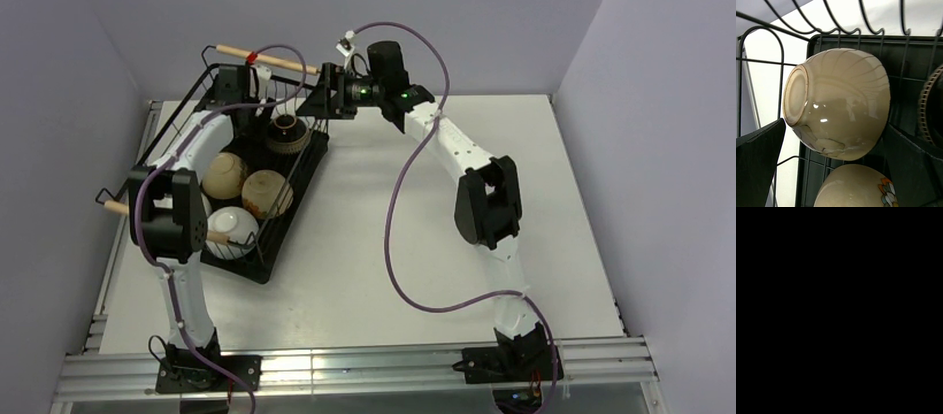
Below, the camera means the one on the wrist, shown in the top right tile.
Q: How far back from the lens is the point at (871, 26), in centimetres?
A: Approx. 23.1cm
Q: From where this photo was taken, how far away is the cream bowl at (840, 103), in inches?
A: Approx. 4.6in
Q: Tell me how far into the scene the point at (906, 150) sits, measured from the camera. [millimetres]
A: Approx. 98mm
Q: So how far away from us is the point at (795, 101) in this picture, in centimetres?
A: Approx. 12.9cm
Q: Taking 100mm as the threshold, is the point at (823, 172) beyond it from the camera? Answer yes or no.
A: Yes
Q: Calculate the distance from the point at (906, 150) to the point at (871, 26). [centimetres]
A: Approx. 18.8cm
